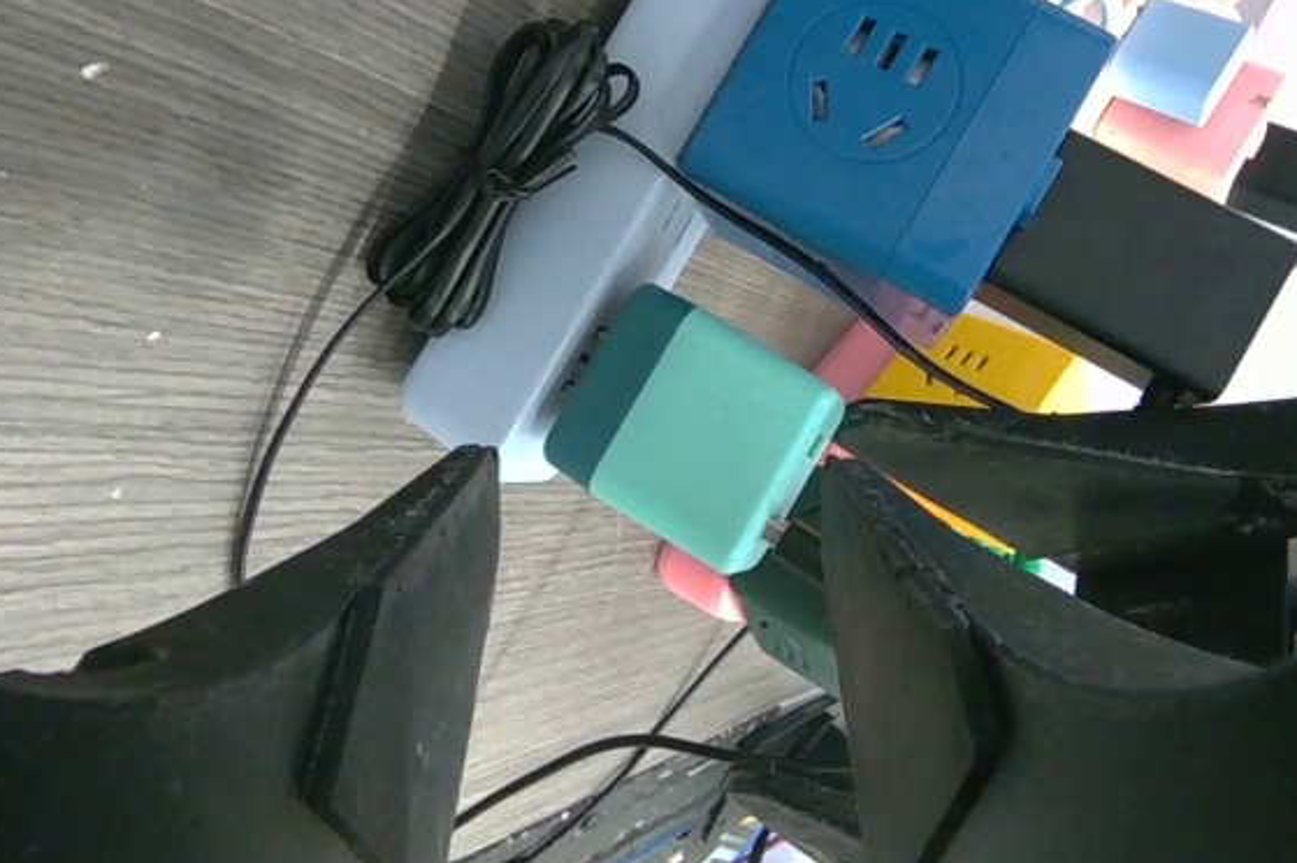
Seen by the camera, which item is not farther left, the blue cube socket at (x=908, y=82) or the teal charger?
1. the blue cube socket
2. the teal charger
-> 1
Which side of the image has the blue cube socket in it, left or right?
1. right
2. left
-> 1
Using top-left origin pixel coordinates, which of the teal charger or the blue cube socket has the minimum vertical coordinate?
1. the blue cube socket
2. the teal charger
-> 1
